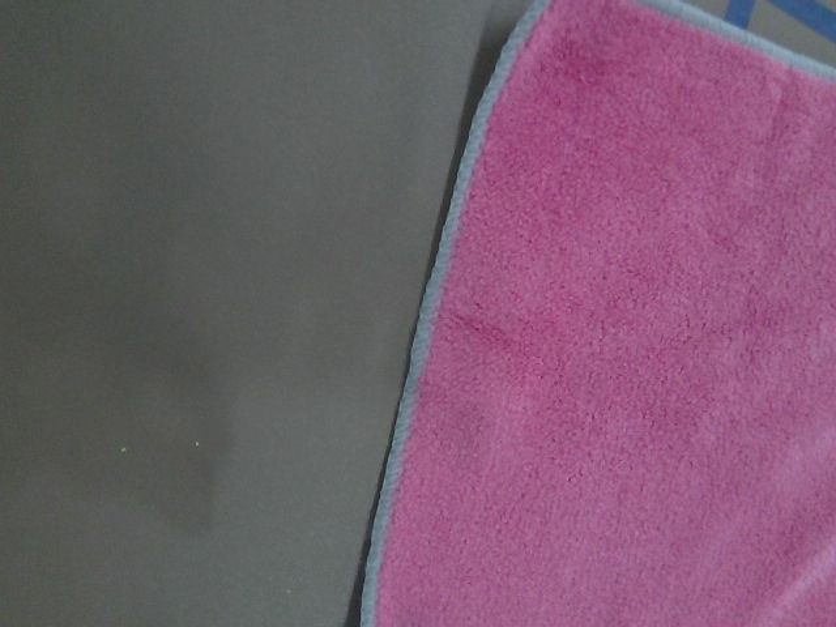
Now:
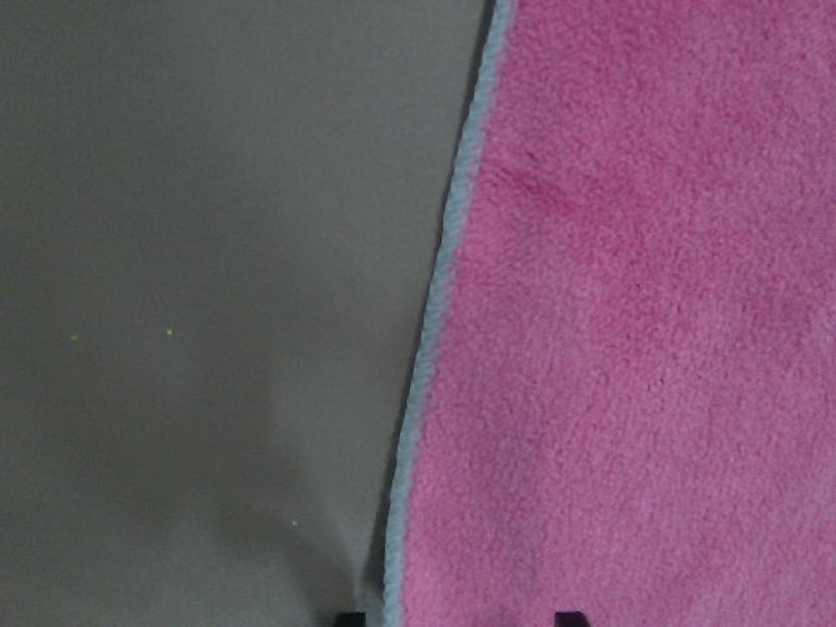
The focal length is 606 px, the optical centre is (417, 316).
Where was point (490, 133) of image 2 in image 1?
[447, 290]
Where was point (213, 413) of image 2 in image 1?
[228, 506]
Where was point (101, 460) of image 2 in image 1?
[139, 544]
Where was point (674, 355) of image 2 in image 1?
[589, 453]
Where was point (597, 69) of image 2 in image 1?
[528, 241]
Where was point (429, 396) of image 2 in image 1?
[397, 489]
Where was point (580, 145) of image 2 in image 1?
[515, 296]
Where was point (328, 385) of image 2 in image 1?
[319, 482]
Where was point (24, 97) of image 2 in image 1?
[94, 271]
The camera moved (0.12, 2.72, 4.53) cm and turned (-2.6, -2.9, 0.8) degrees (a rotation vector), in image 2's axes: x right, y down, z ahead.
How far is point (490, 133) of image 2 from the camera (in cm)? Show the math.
Match in image 1: (447, 290)
Lens distortion: small
Without the rotation = (447, 290) rotated by (2.6, 2.9, -0.8) degrees = (477, 262)
Parallax in y = 262 - 133 = 129 px
Pixels from centre = 262 - 316 = -54 px
Depth = (focal length * move down - pixels from centre * move ahead) / parallax = (606 * 2.72 - (-54) * 4.53) / 129 = (1648.32 - (-244.62)) / 129 = 1892.94 / 129 = 14.7 cm
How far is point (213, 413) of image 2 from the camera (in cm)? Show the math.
Match in image 1: (228, 506)
Lens distortion: small
Without the rotation = (228, 506) rotated by (2.6, 2.9, -0.8) degrees = (266, 476)
Parallax in y = 476 - 413 = 63 px
Pixels from centre = 476 - 316 = 160 px
Depth = (focal length * move down - pixels from centre * move ahead) / parallax = (606 * 2.72 - 160 * 4.53) / 63 = (1648.32 - 724.8) / 63 = 923.52 / 63 = 14.7 cm
